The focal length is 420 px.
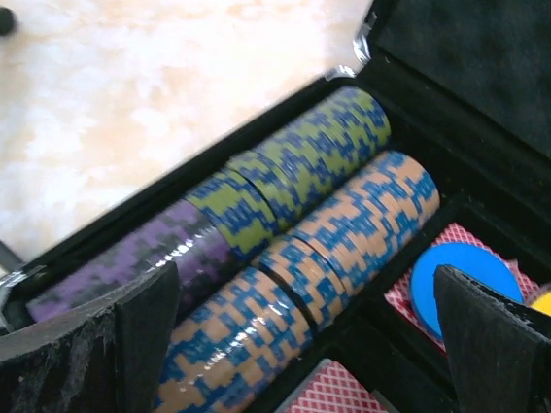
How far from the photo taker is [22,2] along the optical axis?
32.2 cm

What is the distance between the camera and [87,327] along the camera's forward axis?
9.3 cm

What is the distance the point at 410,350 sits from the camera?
0.560ft

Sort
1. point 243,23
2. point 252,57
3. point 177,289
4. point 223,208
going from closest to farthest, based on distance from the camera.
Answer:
point 177,289 < point 223,208 < point 252,57 < point 243,23

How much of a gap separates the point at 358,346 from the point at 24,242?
16.8 cm

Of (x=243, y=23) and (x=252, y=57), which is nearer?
(x=252, y=57)

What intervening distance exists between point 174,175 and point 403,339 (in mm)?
125

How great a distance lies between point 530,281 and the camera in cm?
19.0

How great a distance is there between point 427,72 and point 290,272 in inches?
5.67

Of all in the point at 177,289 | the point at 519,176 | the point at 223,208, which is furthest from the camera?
the point at 519,176

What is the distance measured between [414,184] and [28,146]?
212mm

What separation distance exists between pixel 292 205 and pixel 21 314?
0.356 feet

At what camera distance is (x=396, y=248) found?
0.18 m

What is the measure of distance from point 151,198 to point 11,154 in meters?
0.11

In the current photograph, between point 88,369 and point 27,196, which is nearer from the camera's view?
point 88,369

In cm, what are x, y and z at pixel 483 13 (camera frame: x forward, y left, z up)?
(20.1, -10.4, 9.7)

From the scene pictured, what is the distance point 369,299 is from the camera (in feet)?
0.57

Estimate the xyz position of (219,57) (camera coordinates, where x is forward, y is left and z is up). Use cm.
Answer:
(29.8, 3.8, 10.3)

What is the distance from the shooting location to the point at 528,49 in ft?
0.63

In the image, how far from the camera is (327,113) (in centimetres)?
20.9

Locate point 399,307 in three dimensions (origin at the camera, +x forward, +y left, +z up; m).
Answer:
(0.181, -0.055, -0.045)

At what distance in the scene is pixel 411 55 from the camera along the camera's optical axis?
0.755 feet
